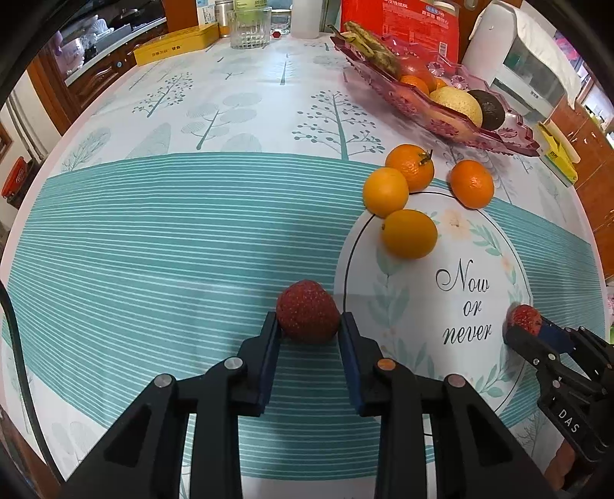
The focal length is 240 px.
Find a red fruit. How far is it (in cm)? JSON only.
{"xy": [307, 314], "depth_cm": 10.4}
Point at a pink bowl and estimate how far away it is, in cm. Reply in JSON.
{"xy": [440, 116], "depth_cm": 13.9}
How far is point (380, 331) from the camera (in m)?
0.132
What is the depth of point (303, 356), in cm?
12.4
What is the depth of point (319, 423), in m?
0.109
